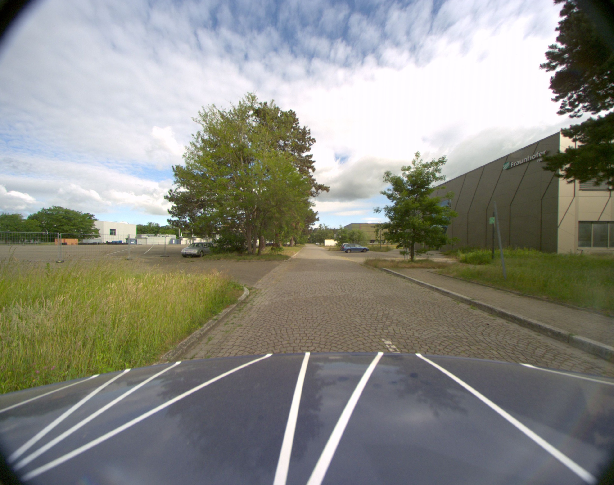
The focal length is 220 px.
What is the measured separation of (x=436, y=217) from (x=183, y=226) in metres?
24.2

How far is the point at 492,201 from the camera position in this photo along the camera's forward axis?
74.6ft

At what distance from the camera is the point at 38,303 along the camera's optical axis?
340 centimetres

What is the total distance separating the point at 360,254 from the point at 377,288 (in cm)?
2355

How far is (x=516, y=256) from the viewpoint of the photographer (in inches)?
615

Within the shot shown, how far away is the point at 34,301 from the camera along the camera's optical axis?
3490 millimetres

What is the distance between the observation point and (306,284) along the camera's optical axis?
340 inches

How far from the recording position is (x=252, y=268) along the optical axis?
13479mm

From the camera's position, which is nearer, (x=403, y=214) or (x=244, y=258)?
(x=403, y=214)

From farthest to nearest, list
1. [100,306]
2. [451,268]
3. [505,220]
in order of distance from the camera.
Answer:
[505,220] > [451,268] > [100,306]

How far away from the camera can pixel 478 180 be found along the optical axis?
24.7 metres

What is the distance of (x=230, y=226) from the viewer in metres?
22.2

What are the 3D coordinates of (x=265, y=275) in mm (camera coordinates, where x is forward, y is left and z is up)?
(11160, 2196, -1571)

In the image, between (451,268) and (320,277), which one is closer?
(320,277)

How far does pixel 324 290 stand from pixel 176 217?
24.9m

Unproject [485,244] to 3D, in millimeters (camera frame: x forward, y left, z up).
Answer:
(23517, -19388, -19)

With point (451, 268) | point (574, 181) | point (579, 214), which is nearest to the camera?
point (574, 181)

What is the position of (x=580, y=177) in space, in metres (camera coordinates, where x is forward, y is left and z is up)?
(7.99, -10.09, 2.51)

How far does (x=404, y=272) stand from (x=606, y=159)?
7.94 m

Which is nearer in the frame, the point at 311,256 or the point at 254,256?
the point at 254,256

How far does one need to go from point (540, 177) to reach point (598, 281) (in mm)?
16779

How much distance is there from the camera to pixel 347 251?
36.7m

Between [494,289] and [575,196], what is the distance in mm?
18231
